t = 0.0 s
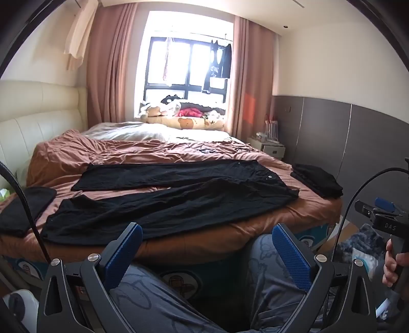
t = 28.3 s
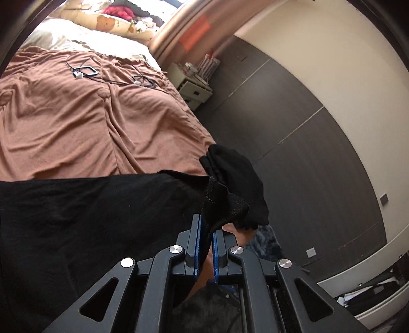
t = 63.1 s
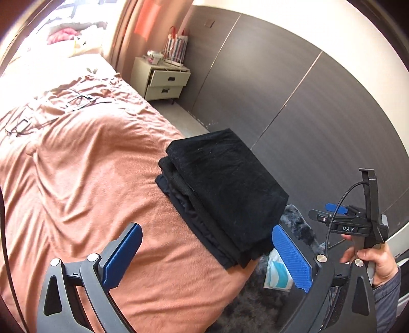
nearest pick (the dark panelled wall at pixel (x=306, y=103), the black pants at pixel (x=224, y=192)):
The black pants
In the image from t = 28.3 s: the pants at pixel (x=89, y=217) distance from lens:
193 millimetres
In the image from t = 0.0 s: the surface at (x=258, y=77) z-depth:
1776 millimetres
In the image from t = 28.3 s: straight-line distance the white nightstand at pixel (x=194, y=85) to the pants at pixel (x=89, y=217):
1430 millimetres
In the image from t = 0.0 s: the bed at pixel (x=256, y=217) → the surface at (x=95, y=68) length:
2095 millimetres
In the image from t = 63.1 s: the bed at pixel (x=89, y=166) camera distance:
304 millimetres
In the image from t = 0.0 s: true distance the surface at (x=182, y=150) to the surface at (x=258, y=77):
1636 millimetres
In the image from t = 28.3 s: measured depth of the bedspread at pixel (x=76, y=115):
286 millimetres
